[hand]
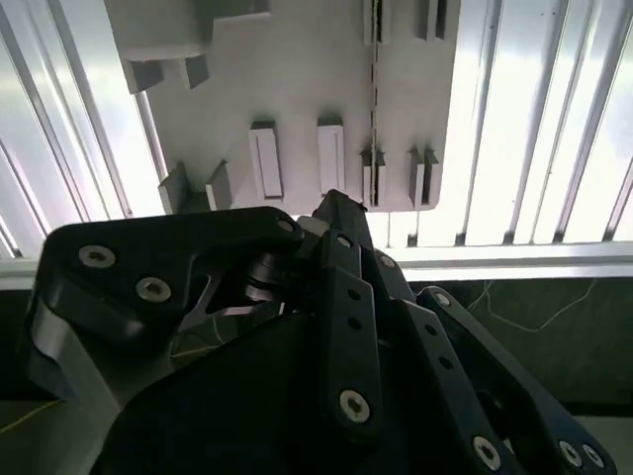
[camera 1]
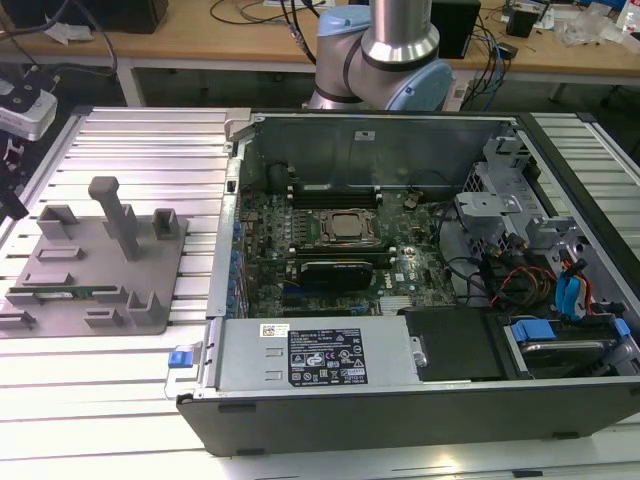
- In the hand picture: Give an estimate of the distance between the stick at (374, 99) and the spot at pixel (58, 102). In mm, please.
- 228 mm
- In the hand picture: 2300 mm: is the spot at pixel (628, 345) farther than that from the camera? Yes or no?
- no
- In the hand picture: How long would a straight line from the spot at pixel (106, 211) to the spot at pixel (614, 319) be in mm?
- 1574 mm
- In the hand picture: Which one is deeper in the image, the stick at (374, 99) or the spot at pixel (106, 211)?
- the spot at pixel (106, 211)
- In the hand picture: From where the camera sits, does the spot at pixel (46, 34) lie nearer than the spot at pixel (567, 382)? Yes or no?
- yes
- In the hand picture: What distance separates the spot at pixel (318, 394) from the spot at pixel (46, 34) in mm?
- 311 mm
